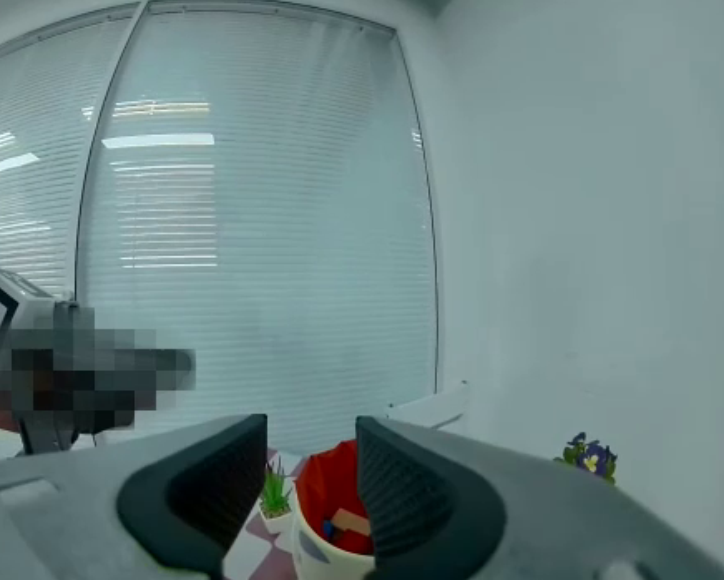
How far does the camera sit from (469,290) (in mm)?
875

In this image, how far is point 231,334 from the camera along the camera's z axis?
58.9cm

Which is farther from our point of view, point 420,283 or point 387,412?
point 420,283

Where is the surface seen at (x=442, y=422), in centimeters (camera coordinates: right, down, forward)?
(28.5, 44.5, 79.3)

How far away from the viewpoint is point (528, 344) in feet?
2.557

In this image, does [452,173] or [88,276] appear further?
[452,173]

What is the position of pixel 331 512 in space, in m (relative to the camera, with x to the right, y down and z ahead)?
(-0.030, 0.312, 0.280)

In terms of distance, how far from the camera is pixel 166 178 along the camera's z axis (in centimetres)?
52.1

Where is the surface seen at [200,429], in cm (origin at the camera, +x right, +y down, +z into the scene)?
(-5.4, 4.9, 6.8)

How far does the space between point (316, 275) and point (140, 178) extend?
0.574 metres

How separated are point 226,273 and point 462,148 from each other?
0.993 meters

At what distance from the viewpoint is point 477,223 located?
923 millimetres

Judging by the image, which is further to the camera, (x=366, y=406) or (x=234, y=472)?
(x=366, y=406)

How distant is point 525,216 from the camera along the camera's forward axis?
79.6 centimetres

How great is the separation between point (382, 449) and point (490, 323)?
91.8 cm

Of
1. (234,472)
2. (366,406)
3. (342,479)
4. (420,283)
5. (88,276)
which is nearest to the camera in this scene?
(234,472)

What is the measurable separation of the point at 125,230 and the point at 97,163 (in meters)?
0.242

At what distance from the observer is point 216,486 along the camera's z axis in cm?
5.5

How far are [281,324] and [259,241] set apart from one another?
0.236 meters

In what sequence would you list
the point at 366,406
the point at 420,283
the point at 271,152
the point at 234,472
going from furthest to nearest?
the point at 420,283 > the point at 366,406 > the point at 271,152 > the point at 234,472

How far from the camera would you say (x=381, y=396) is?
30.48 inches

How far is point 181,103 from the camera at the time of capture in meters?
0.533

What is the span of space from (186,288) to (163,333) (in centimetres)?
13.4
